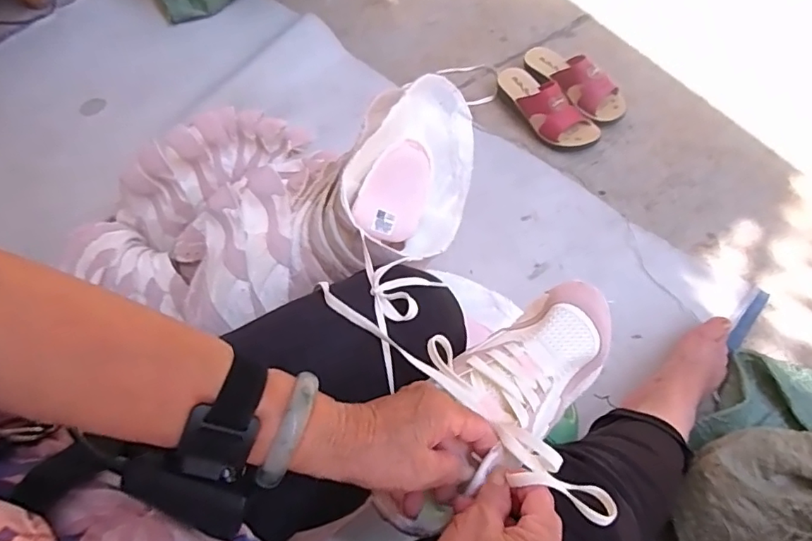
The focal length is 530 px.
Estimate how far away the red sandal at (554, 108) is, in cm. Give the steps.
Opposite edges: (505, 68), (582, 147)
True size ≈ 20.1 cm
Size in pixels = √((582 - 505)² + (147 - 68)²) = 110 px
Distance = focal length × true size / size in pixels = 530 × 20.1 / 110 = 96.8 cm
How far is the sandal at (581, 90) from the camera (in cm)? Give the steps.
Opposite edges: (532, 48), (621, 118)
True size ≈ 21.2 cm
Size in pixels = √((621 - 532)² + (118 - 48)²) = 113 px
Distance = focal length × true size / size in pixels = 530 × 21.2 / 113 = 99.4 cm
